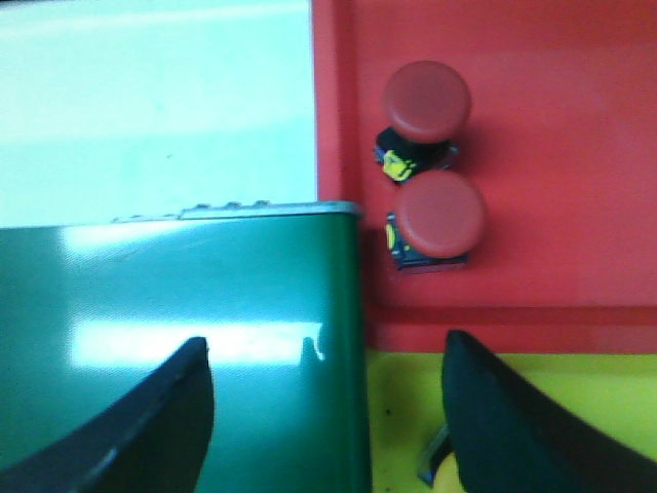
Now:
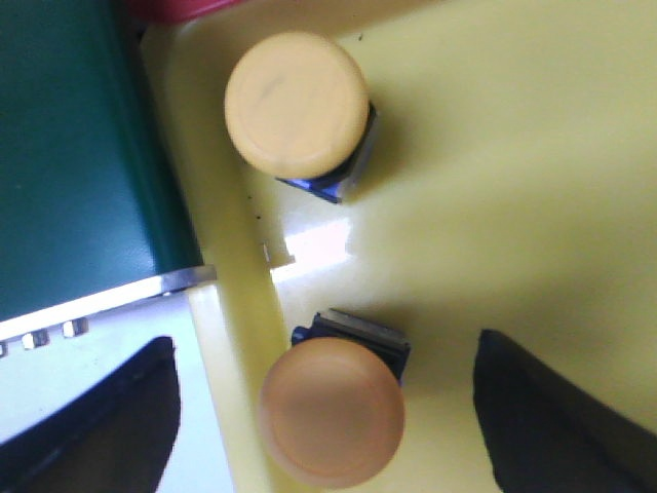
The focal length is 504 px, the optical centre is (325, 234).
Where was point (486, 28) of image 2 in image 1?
[599, 396]
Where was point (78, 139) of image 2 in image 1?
[314, 465]
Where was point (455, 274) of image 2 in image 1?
out of view
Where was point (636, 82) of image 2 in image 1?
out of view
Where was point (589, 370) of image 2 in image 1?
out of view
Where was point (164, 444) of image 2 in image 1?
on the gripper
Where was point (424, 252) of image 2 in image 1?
out of view
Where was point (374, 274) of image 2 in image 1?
out of view
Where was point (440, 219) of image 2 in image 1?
out of view
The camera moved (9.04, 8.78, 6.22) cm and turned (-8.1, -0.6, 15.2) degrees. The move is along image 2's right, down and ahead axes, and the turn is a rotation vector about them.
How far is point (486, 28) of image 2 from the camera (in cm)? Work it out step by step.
Same point in image 1: (599, 396)
Lens distortion: small
Corrected for the turn = (599, 396) rotated by (8.1, 0.6, -15.2) degrees = (622, 246)
Parallax in y = 246 - 28 = 218 px
Pixels from centre = 246 - 234 = 12 px
Depth = (focal length · move down - pixels from centre · move ahead) / parallax = (504 · 8.78 - 12 · 6.22) / 218 = (4425.12 - 74.64) / 218 = 4350.48 / 218 = 20.0 cm
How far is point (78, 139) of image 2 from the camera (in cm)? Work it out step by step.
Same point in image 1: (314, 465)
Lens distortion: small
Corrected for the turn = (314, 465) rotated by (8.1, 0.6, -15.2) degrees = (368, 379)
Parallax in x = 368 - 78 = 290 px
Pixels from centre = 368 - 325 = 43 px
Depth = (focal length · move right - pixels from centre · move ahead) / parallax = (504 · 9.04 - 43 · 6.22) / 290 = (4556.16 - 267.46) / 290 = 4288.7 / 290 = 14.8 cm
